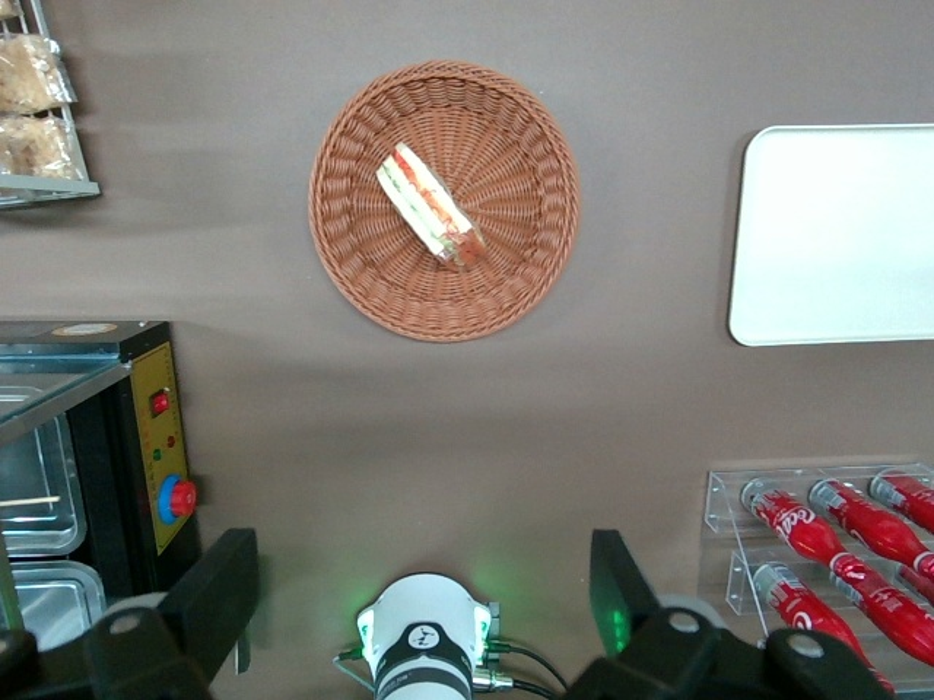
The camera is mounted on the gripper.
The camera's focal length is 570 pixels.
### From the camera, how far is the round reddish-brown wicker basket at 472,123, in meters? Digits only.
0.632

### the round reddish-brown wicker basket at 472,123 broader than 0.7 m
Nope

